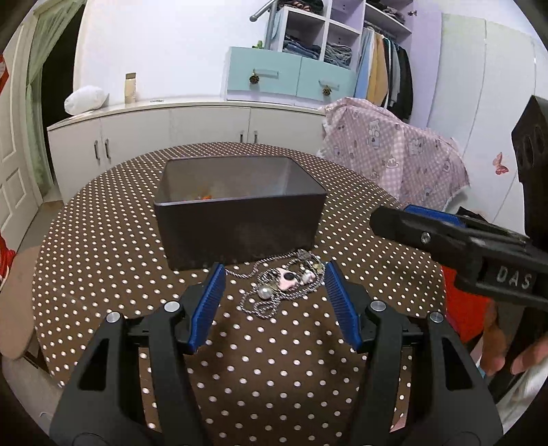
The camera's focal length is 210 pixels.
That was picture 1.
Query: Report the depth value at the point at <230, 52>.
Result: Looks like 792 mm.
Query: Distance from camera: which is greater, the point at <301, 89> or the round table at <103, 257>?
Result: the point at <301, 89>
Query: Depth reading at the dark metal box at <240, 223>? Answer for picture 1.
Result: About 161 mm.
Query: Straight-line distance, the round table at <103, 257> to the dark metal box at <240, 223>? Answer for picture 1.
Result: Around 147 mm.
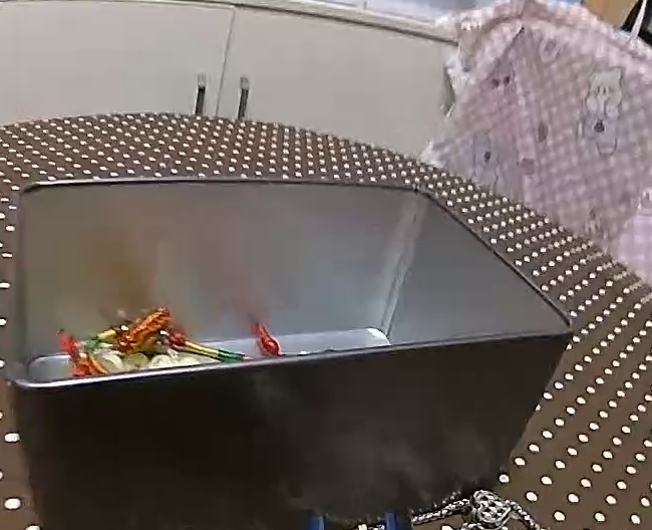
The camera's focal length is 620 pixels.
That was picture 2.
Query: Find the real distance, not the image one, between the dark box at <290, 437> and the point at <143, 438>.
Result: approx 33 mm
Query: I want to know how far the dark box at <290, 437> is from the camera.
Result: 133 mm or so.
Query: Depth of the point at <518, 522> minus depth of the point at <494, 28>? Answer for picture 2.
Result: -858 mm.
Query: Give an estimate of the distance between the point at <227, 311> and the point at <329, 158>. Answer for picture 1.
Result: Best guess: 1089 mm.
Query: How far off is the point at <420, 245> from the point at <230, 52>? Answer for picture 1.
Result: 1093 mm or so.
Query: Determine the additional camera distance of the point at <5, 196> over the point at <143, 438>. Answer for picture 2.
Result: 190 mm behind.
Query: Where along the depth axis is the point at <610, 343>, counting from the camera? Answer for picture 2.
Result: Estimated at 298 mm.
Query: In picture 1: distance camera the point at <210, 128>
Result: About 893 mm.
